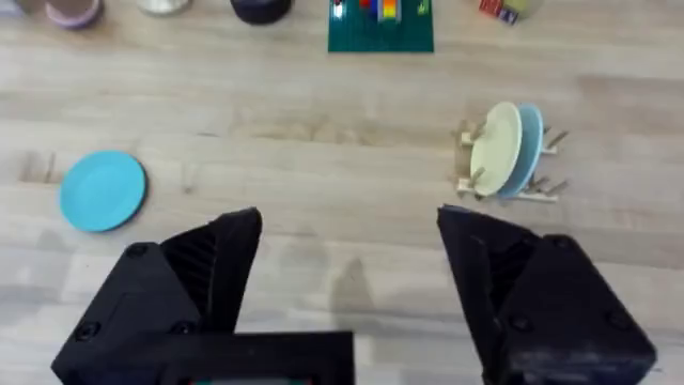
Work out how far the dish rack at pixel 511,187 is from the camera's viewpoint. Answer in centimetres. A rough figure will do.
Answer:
45 cm
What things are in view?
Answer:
Plates, a rack, a green board, colored blocks, gripper fingers, a table
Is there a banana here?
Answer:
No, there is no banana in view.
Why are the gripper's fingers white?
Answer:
The gripper's fingers are actually black, not white.
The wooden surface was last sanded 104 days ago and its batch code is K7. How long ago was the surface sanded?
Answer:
The surface was last sanded 104 days ago.
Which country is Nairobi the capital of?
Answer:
Kenya
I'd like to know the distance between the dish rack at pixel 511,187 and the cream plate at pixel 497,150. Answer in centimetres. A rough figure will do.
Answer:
5 cm
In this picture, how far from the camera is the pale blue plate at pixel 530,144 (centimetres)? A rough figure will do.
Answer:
43 cm
